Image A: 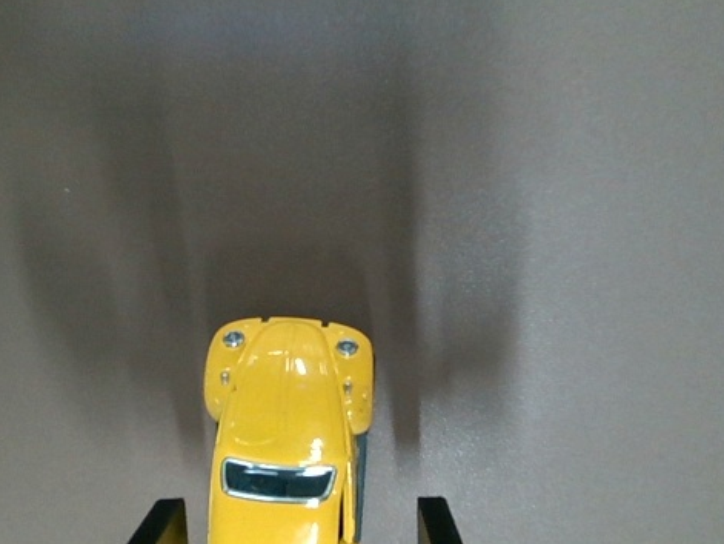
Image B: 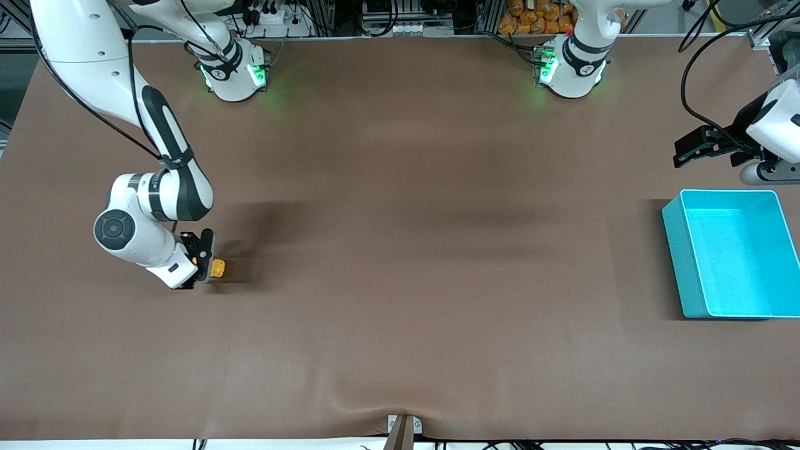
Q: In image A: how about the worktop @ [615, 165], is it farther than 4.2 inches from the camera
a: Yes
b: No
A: a: Yes
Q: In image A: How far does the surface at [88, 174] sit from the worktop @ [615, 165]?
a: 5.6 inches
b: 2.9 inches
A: a: 5.6 inches
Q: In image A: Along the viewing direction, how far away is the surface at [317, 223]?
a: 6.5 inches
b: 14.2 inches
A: a: 6.5 inches
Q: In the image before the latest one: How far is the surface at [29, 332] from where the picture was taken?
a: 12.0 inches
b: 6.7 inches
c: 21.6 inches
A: b: 6.7 inches
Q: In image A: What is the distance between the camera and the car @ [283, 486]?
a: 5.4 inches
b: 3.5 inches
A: a: 5.4 inches
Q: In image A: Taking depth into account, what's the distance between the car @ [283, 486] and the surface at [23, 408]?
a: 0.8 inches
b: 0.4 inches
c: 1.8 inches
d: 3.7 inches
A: d: 3.7 inches
